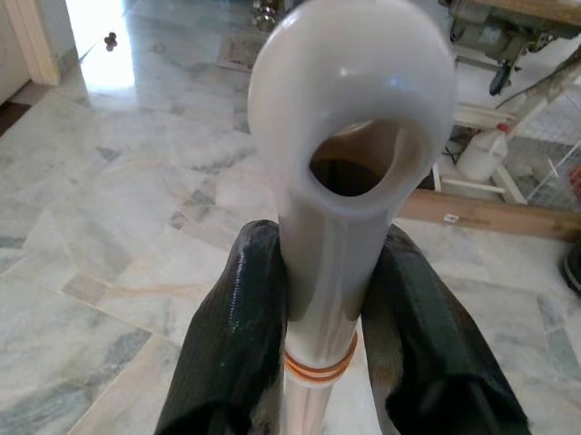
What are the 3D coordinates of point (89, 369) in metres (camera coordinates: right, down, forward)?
(-0.454, 0.332, 0.807)

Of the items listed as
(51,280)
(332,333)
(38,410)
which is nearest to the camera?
(332,333)

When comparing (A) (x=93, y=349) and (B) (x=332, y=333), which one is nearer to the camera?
(B) (x=332, y=333)

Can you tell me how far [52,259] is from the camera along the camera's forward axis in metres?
0.954

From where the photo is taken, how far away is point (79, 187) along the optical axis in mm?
1136

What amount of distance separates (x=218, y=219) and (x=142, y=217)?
8.76 inches

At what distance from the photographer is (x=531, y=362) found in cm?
103.5

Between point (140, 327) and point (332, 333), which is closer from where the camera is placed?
point (332, 333)

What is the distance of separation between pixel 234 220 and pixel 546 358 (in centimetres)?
99.4

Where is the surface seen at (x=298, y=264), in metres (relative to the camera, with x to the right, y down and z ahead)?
(0.000, 0.010, 0.077)

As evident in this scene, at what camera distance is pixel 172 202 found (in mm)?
1166

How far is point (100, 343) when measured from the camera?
2.772 ft

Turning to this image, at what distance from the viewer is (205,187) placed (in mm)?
1244

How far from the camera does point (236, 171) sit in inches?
52.33

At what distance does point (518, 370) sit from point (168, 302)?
957 millimetres

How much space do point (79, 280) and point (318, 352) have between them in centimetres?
100.3

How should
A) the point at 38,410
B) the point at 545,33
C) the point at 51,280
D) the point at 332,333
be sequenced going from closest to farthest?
the point at 332,333, the point at 38,410, the point at 51,280, the point at 545,33

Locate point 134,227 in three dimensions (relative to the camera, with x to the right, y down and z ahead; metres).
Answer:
(-0.470, 0.026, 1.073)

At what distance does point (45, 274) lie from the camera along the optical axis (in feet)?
3.035

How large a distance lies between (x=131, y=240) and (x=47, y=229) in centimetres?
22.4

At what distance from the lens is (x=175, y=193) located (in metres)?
1.197

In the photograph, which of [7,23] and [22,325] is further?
[7,23]

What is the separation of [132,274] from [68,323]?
18.2cm
